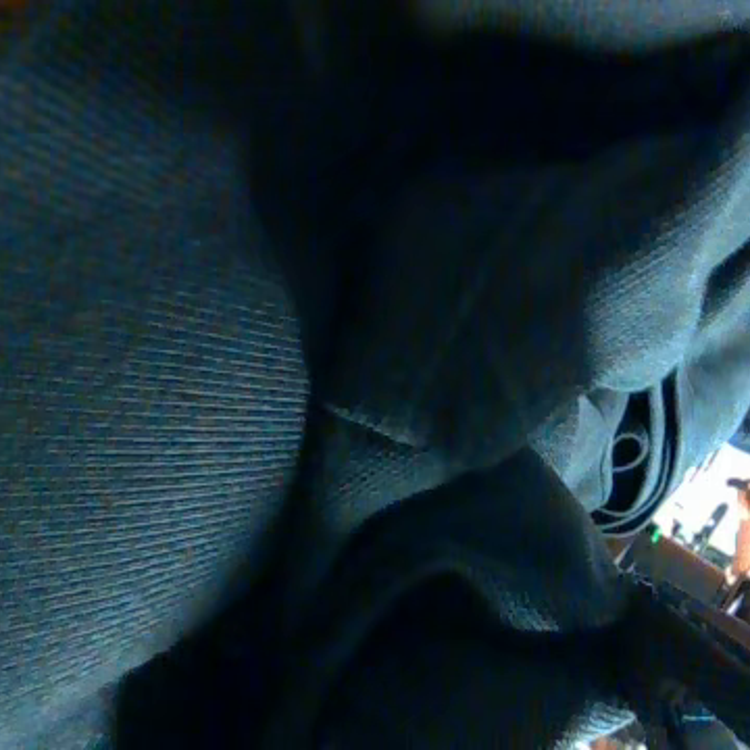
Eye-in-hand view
1. How far is the fingertip position from the black cloth at <351, 246>? A rough figure will do.
52mm
